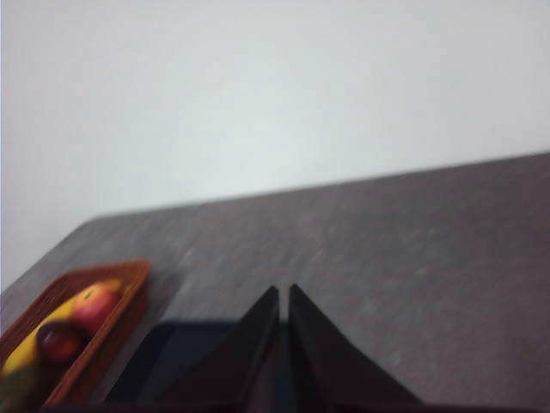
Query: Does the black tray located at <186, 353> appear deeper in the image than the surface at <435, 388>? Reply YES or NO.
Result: YES
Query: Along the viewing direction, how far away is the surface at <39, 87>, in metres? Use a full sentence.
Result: In this image, the depth of the surface at <39, 87> is roughly 0.857 meters.
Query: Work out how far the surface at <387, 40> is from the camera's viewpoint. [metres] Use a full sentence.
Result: The camera is separated from the surface at <387, 40> by 0.641 meters.
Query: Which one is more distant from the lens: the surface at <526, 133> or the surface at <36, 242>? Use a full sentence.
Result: Comparing how far the surface at <526, 133> and the surface at <36, 242> are from the camera, the farther is the surface at <36, 242>.
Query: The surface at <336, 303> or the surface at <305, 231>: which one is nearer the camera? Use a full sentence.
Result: Between the surface at <336, 303> and the surface at <305, 231>, the lens is nearest to the surface at <336, 303>.
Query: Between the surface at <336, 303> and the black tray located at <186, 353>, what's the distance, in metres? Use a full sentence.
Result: A straight line from the surface at <336, 303> to the black tray located at <186, 353> would be 0.206 meters long.
